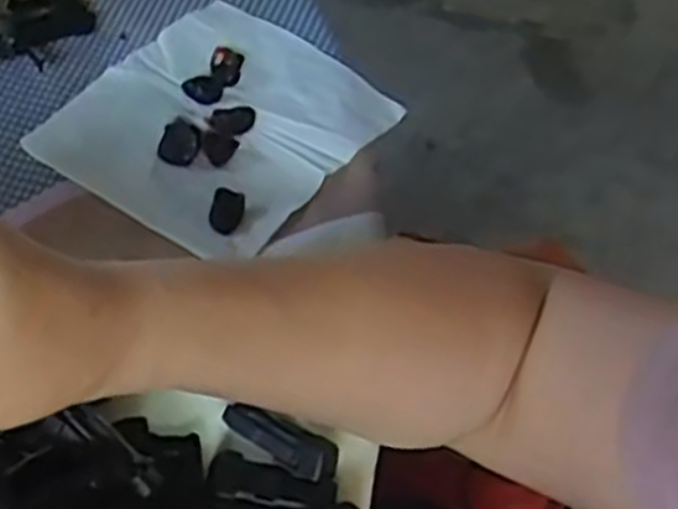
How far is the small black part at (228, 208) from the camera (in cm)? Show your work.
Endpoints: (233, 190), (220, 234)
True span ≈ 2.1 cm
Apparent span = √((233 − 220)² + (234 − 190)²) = 46 px
Focal length ≈ 940 px
Distance = focal length × true span / apparent span = 940 × 2.1 / 46 = 42.9 cm
